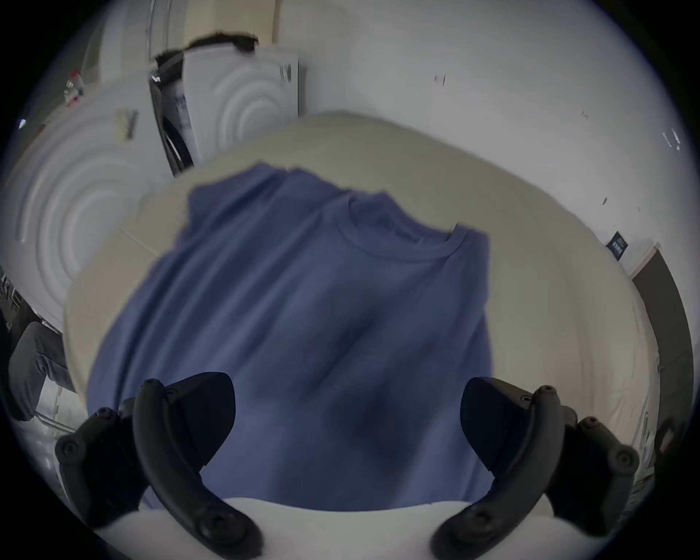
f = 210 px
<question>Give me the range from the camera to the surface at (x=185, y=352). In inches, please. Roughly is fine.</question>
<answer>5 in</answer>
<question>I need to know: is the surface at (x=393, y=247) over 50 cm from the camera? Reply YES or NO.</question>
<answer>NO</answer>
